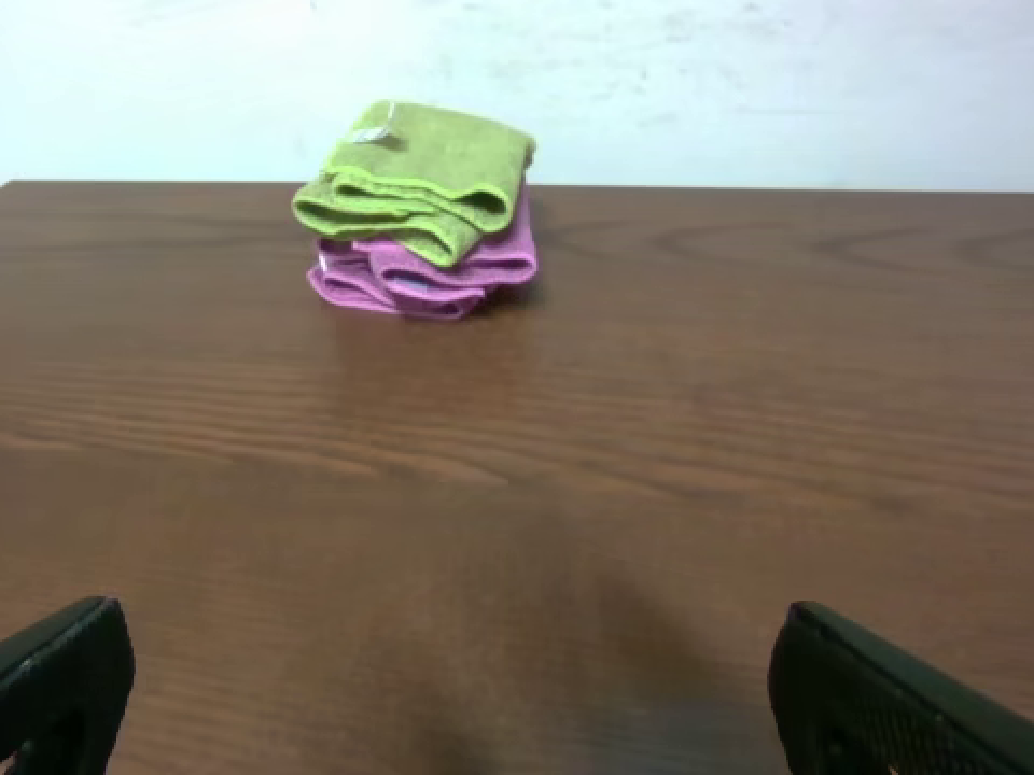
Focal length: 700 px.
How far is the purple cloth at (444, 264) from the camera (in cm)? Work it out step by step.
Real span: about 13.7 cm
Opposite edges: (322, 295), (533, 243)
Span in pixels = sqrt((533 - 322)^2 + (295 - 243)^2) = 217 px
Distance = focal length * real span / span in pixels = 700 * 13.7 / 217 = 44.2 cm
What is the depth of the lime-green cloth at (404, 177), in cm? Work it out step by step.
Real span: about 11.2 cm
Opposite edges: (330, 158), (514, 205)
Span in pixels = sqrt((514 - 330)^2 + (205 - 158)^2) = 190 px
Distance = focal length * real span / span in pixels = 700 * 11.2 / 190 = 41.3 cm
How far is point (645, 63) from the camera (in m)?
0.548
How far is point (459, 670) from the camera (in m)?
0.254
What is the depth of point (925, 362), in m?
0.379
